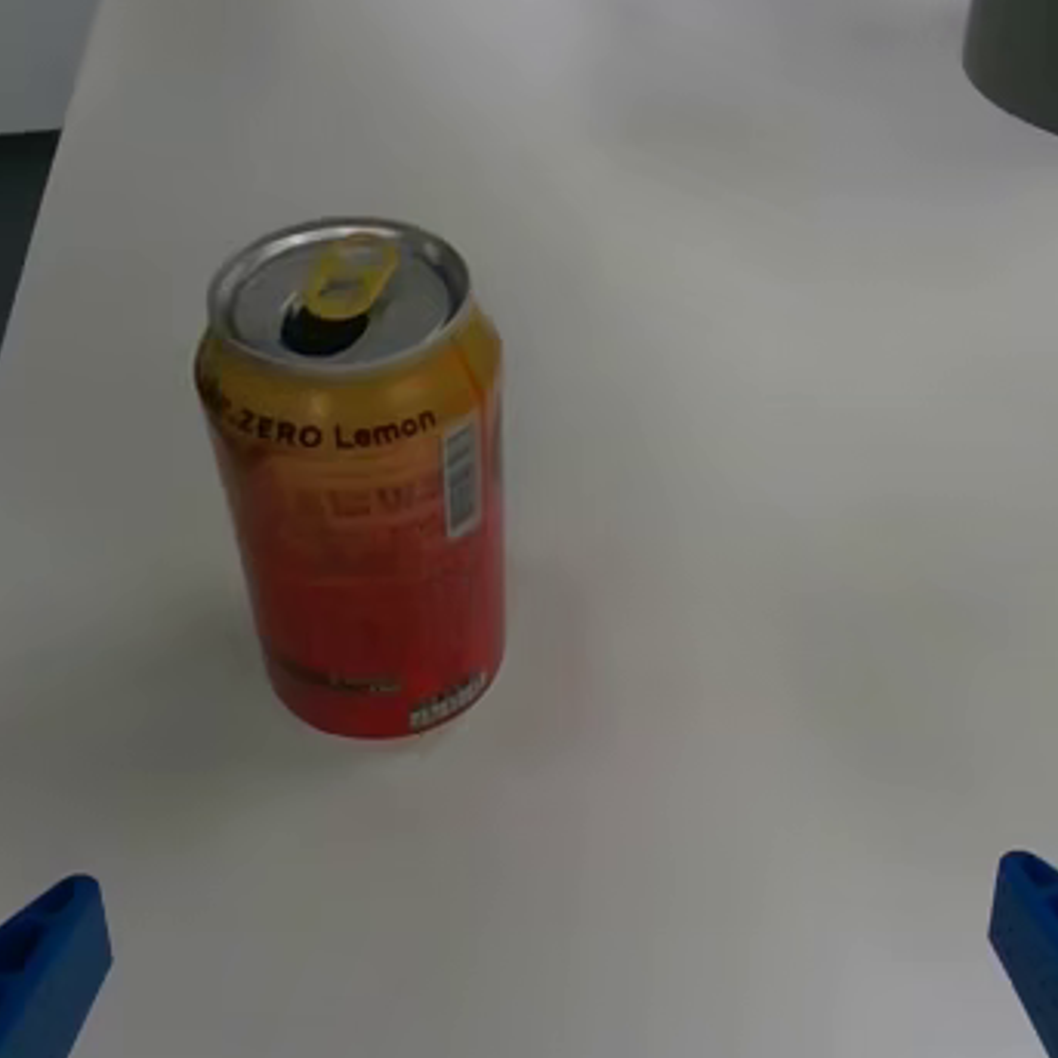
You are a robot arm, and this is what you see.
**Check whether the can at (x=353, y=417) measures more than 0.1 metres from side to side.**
no

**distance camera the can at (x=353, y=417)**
approximately 9.4 inches

